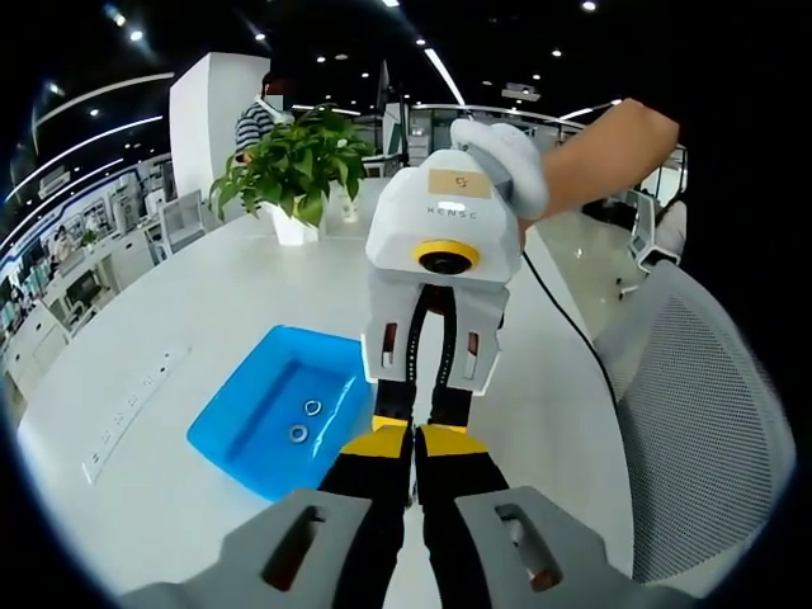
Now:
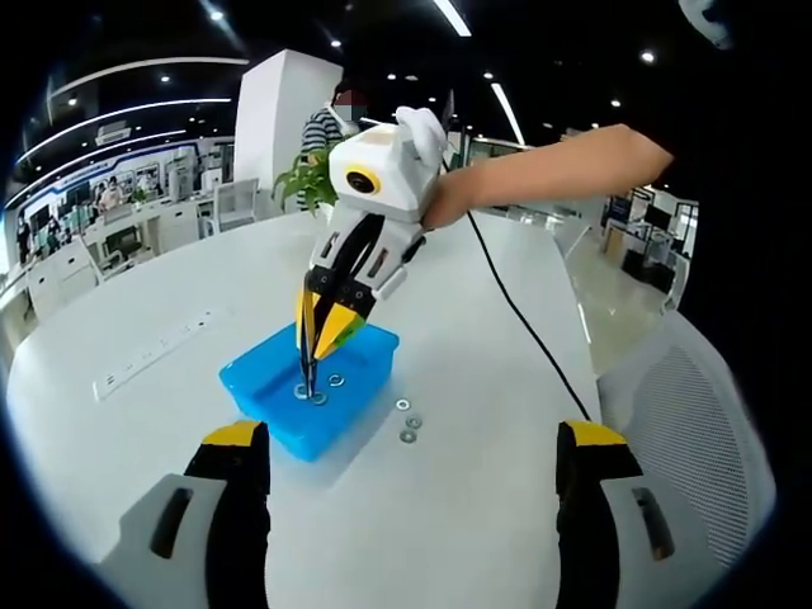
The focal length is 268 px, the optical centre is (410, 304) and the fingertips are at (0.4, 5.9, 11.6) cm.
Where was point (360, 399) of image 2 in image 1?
[341, 424]
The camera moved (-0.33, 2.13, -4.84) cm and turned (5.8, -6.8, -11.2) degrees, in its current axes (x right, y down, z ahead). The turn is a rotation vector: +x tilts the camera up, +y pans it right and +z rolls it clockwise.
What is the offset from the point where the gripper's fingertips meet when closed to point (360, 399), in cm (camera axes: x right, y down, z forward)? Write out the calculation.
Same point in image 1: (341, 424)
Lens distortion: too large to triangulate
Estimated depth: about 25.6 cm
Right of the camera: about -5.0 cm
Down from the camera: about 9.5 cm
From the fingertips = (right, down, depth) - fingertips = (-5.0, 9.5, 25.6) - (0.4, 5.9, 11.6) = (-5.4, 3.6, 14.0) cm
Would the fingertips close on that exact spot? no
